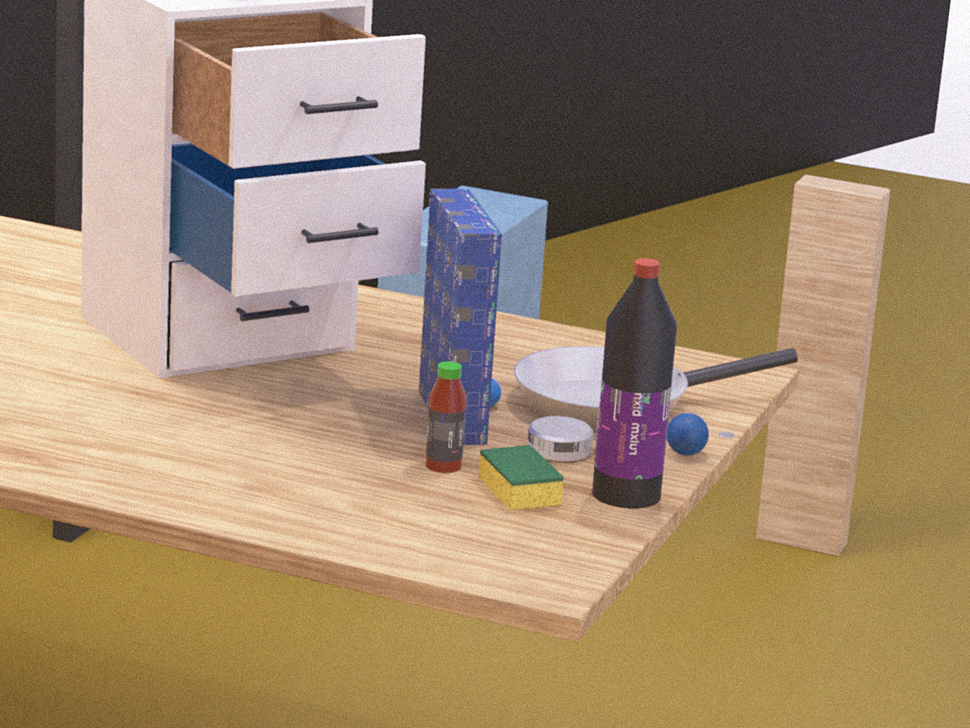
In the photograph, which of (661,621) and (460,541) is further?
(661,621)

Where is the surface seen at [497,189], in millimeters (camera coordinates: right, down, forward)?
(33, -453, 6838)

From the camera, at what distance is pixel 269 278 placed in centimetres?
342.9

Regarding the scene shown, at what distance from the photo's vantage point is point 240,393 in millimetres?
3581

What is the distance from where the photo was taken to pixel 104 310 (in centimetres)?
374.9

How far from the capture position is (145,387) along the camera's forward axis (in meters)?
3.578

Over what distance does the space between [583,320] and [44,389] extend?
9.947 feet

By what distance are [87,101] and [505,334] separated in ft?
2.283

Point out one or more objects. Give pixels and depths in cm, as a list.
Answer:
- box (461,302): 338.4 cm
- ball (687,433): 344.0 cm

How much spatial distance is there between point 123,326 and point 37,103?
2030mm

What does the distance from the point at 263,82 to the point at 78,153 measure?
1.509m

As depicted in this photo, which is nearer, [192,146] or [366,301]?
[192,146]

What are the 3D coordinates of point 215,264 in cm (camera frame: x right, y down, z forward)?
(-35.4, -13.1, 345.4)

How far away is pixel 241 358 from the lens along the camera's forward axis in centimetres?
366.2

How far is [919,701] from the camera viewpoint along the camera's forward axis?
4657 millimetres

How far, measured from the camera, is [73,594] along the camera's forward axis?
4.844 m

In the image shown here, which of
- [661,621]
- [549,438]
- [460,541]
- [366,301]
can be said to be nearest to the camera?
[460,541]

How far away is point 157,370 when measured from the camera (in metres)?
3.618
